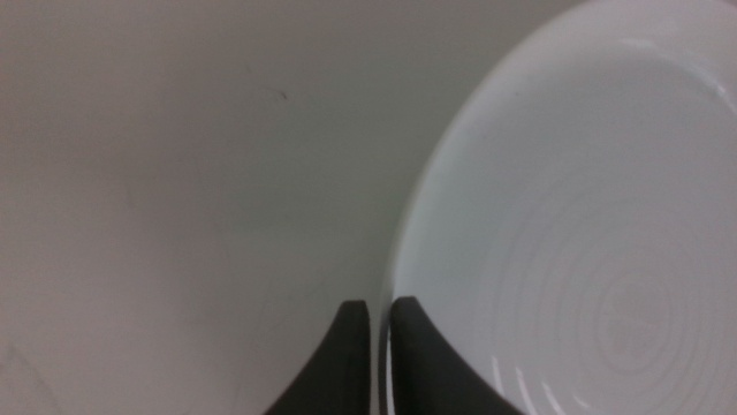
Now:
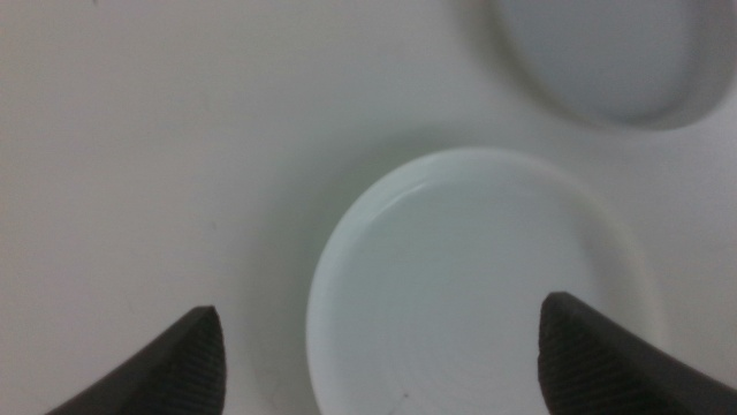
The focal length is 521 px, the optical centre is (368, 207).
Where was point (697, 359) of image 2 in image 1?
out of view
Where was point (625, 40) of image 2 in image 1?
out of view
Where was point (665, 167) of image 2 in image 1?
out of view
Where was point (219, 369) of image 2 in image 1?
on the gripper
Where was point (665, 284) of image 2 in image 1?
out of view
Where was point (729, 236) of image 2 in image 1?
out of view
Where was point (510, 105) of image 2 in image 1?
out of view
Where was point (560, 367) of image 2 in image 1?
on the gripper
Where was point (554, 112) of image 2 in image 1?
out of view
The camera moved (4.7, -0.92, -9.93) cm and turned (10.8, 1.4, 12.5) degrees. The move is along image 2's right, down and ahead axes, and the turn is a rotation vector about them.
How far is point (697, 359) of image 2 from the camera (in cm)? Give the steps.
Same point in image 1: out of view, so can't triangulate
Depth by eye ≈ 30.3 cm
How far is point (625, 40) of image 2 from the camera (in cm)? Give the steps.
Same point in image 1: out of view, so can't triangulate
Depth by eye ≈ 38.0 cm
